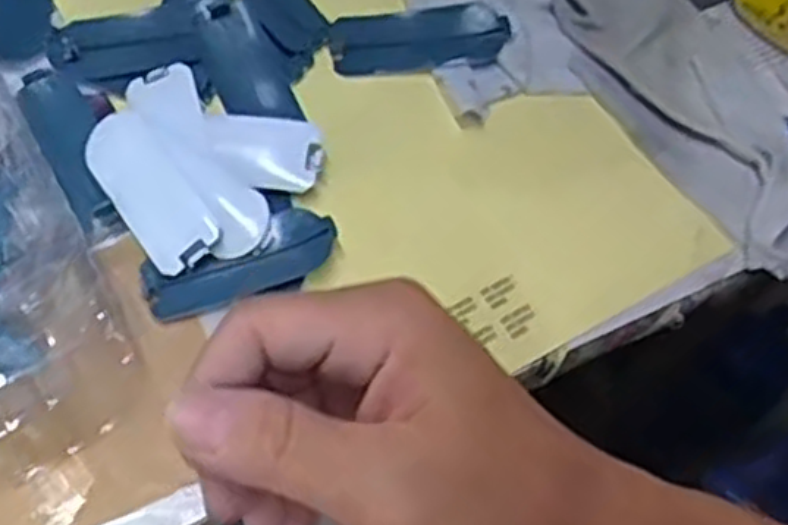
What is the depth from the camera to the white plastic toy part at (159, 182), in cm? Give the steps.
Edge pixels: (99, 122), (197, 261)
Physical span across the view ~ 7.5 cm
Apparent span = sqrt((197 - 99)**2 + (261 - 122)**2) = 170 px
Focal length ~ 980 px
Depth = focal length * physical span / apparent span = 980 * 7.5 / 170 = 43.2 cm
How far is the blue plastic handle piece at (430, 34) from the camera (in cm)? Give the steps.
Edge pixels: (329, 52), (512, 29)
Physical span across the view ~ 8.9 cm
Apparent span = sqrt((512 - 329)**2 + (52 - 29)**2) = 184 px
Depth = focal length * physical span / apparent span = 980 * 8.9 / 184 = 47.4 cm
